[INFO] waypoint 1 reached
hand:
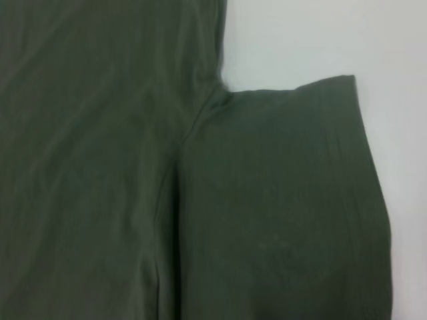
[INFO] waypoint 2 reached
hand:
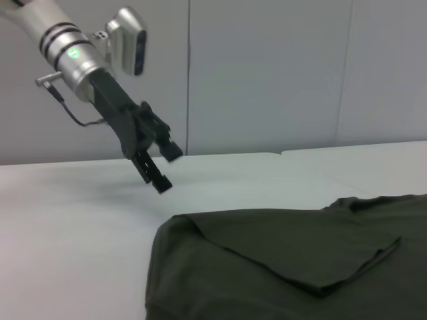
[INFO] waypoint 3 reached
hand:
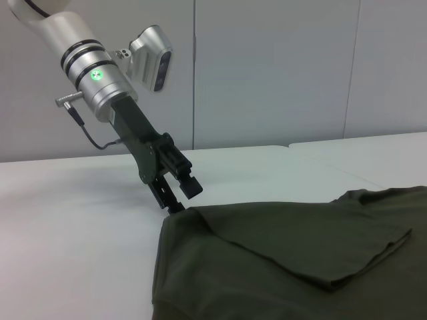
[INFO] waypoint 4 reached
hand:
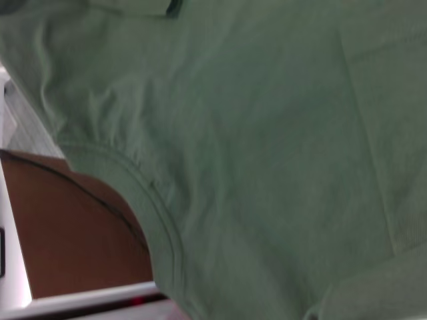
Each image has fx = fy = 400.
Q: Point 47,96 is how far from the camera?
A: 15.5 in
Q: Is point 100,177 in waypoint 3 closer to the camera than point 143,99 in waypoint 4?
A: no
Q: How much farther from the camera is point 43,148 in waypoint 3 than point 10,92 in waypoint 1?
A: 15.3 in
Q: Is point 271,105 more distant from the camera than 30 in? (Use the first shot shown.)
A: no
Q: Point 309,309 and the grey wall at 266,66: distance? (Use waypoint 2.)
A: 25.1 in
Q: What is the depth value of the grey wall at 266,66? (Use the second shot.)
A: 35.0 in
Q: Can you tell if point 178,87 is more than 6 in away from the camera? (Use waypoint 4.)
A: yes
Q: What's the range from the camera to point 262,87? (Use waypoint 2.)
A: 35.5 in
